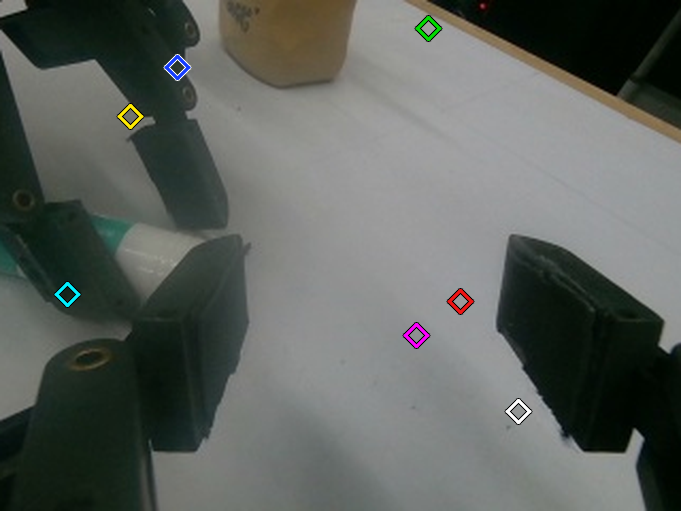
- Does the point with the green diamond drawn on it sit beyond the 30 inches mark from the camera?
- no
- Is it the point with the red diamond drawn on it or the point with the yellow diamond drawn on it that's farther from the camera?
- the point with the yellow diamond drawn on it
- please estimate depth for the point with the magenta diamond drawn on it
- about 6.6 inches
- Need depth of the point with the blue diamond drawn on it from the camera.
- about 5.8 inches
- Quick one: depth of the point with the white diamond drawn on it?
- about 6.0 inches
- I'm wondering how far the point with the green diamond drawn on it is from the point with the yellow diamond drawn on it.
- about 11.4 inches
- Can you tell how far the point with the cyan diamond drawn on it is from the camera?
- about 5.1 inches
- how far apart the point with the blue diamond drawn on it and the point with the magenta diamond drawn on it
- about 4.8 inches
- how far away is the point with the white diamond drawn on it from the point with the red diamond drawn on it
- about 1.8 inches
